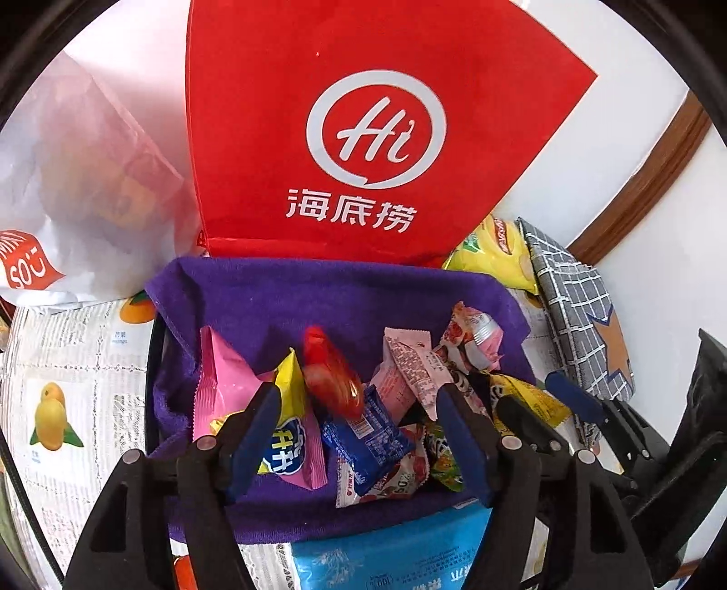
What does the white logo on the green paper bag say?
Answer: It says "Hi", but the bag is red.
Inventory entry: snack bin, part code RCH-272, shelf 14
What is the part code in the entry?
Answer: RCH-272
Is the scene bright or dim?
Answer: Bright
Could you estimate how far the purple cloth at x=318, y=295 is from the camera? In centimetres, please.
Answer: 24.7
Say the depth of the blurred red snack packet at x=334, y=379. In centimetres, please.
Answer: 16.4
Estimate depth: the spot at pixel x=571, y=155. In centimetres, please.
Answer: 27.8
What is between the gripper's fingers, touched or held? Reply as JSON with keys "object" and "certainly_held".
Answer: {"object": "blurred red item", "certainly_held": false}
